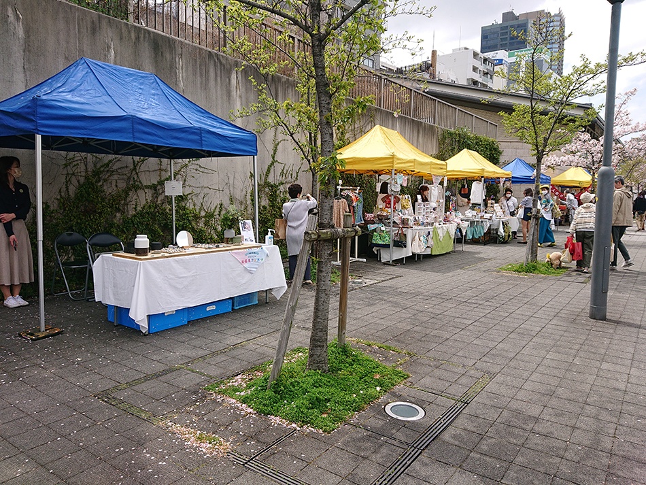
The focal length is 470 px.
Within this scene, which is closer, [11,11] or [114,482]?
[114,482]

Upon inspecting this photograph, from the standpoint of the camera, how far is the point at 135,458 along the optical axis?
292 cm

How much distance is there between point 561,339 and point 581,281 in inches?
180

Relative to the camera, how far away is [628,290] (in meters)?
8.68

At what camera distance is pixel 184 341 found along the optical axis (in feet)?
16.9

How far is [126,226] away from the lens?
7.93 meters

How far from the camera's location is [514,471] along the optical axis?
286 centimetres

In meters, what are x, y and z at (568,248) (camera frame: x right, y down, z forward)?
(5.80, 0.14, 11.02)

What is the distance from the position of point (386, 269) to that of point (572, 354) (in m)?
5.51

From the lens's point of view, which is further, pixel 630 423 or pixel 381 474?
pixel 630 423

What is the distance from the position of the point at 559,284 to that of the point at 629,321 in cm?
264

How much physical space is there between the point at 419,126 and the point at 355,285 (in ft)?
35.6

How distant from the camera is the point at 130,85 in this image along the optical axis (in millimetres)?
6465

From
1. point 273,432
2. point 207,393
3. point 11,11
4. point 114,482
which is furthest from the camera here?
point 11,11

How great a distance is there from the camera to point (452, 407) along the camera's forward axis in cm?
370

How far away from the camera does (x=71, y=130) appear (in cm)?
507

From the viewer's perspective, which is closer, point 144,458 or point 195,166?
point 144,458

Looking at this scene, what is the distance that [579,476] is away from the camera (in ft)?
9.25

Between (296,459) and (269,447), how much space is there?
226mm

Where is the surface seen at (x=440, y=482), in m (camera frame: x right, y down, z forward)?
(0.69, 1.41, 2.74)

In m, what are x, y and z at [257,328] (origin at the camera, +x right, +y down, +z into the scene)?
(-0.80, 1.05, 5.71)

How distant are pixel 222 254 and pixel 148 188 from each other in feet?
9.85

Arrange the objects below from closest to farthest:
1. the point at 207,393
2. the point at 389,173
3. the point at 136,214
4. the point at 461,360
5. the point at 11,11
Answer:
the point at 207,393 < the point at 461,360 < the point at 11,11 < the point at 136,214 < the point at 389,173
